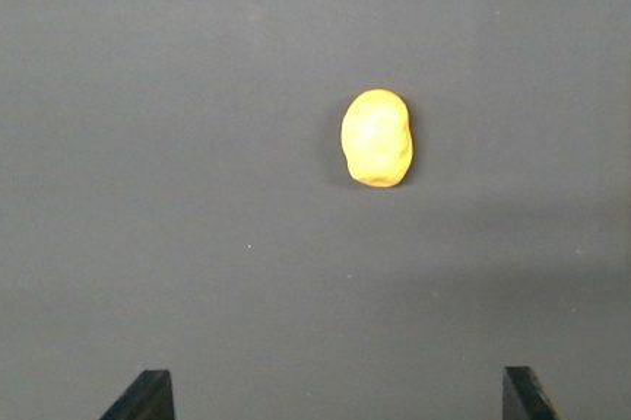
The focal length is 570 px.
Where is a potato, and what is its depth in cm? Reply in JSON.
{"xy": [377, 137], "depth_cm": 51.9}
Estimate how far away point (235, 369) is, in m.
0.63
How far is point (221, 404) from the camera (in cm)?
64.2
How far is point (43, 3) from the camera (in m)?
0.56
